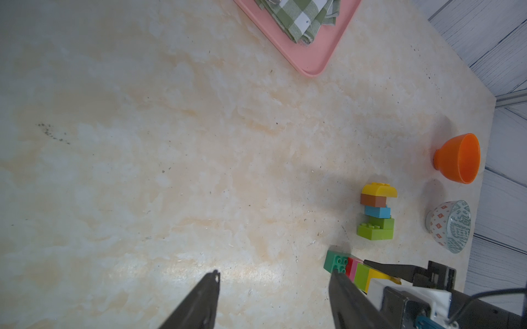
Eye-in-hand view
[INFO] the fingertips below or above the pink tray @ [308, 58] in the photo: below
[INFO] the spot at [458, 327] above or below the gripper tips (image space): below
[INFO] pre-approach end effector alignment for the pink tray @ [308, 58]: 0.060 metres right and 0.109 metres up
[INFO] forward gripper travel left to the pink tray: 0.271 metres
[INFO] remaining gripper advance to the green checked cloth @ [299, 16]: 0.269 metres
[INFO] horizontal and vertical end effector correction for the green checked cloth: 0.042 metres right and 0.158 metres up
